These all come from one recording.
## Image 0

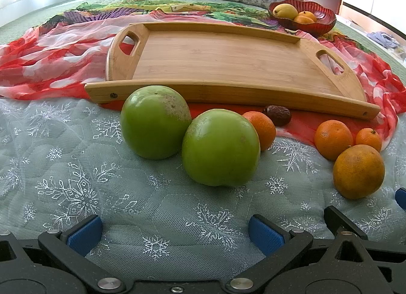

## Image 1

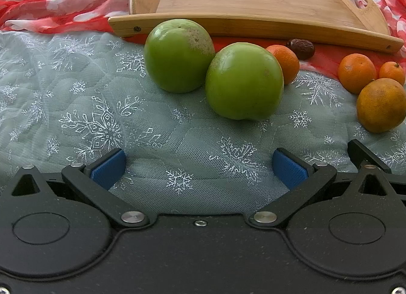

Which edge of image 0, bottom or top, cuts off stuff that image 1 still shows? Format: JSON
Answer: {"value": "bottom"}
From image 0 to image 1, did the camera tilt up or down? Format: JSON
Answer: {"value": "down"}
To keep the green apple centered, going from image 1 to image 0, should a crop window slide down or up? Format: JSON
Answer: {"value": "down"}
